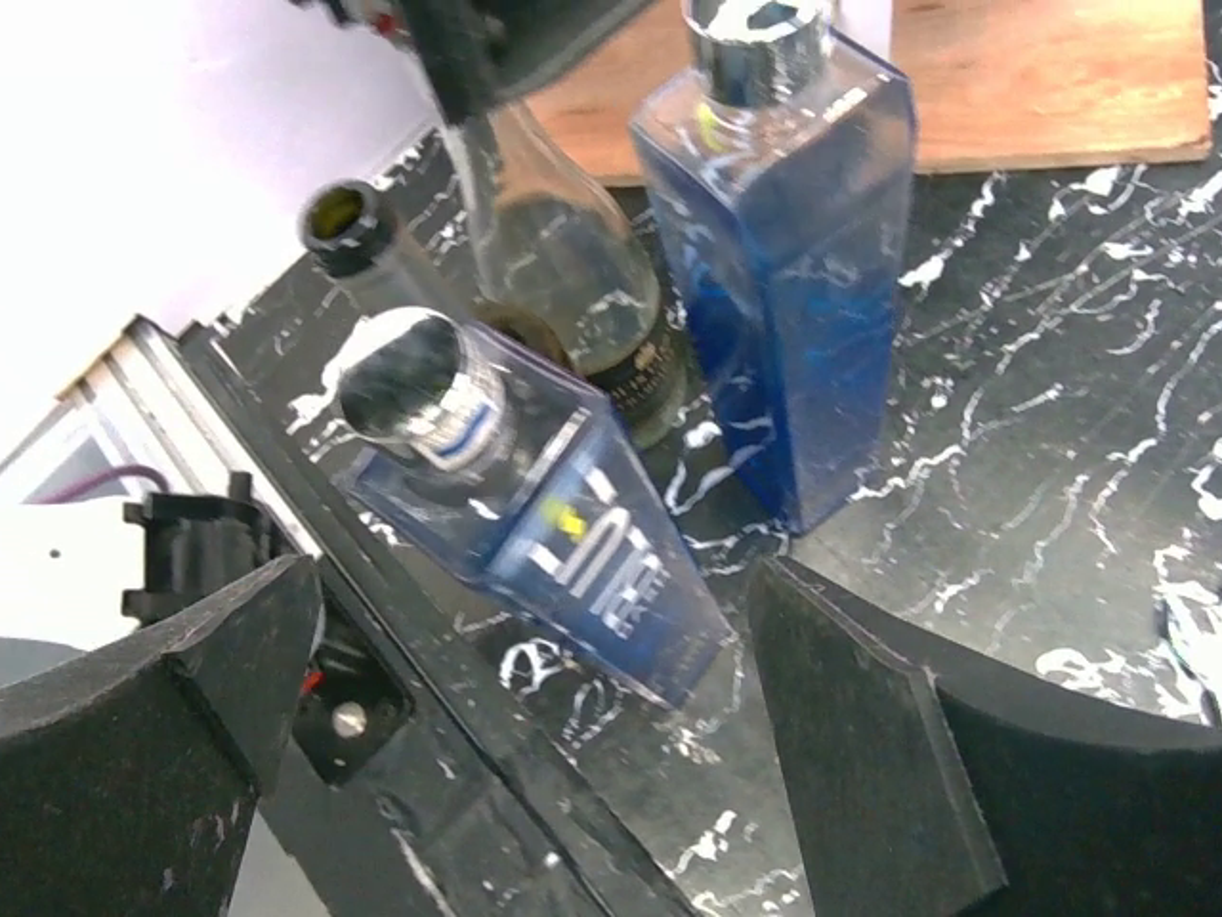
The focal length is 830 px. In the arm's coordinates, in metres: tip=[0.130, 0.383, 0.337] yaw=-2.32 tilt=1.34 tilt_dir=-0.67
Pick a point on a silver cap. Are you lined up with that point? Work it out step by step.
Silver cap: at (762, 39)
Going straight down, the gripper lands at: (730, 757)
Error right in the image ≈ 0.062 m
Error up in the image ≈ 0.121 m
Image right, in the arm's axes = (cos(yaw), sin(yaw)) = (cos(-2.32), sin(-2.32)) = (-0.681, -0.732)
Image up, in the arm's axes = (-sin(yaw), cos(yaw)) = (0.732, -0.681)
Move = error right × image right + error up × image up = 0.062 × (-0.681, -0.732) + 0.121 × (0.732, -0.681) = (0.046, -0.128) m
New position = tip + move = (0.130, 0.383) + (0.046, -0.128) = (0.176, 0.255) m
Length of the move = √(0.046² + (-0.128)²) = 0.136 m
Lined up (within 0.02 m)? 0.136 ≥ 0.02, so no
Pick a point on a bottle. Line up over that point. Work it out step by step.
Bottle: at (503, 478)
Going straight down, the gripper lands at: (730, 757)
Error right in the image ≈ -0.014 m
Error up in the image ≈ 0.035 m
Image right, in the arm's axes = (cos(yaw), sin(yaw)) = (cos(-2.32), sin(-2.32)) = (-0.681, -0.732)
Image up, in the arm's axes = (-sin(yaw), cos(yaw)) = (0.732, -0.681)
Move = error right × image right + error up × image up = -0.014 × (-0.681, -0.732) + 0.035 × (0.732, -0.681) = (0.035, -0.014) m
New position = tip + move = (0.130, 0.383) + (0.035, -0.014) = (0.165, 0.369) m
Length of the move = √(0.035² + (-0.014)²) = 0.038 m
Lined up to begin with (within 0.02 m)? 0.038 ≥ 0.02, so no
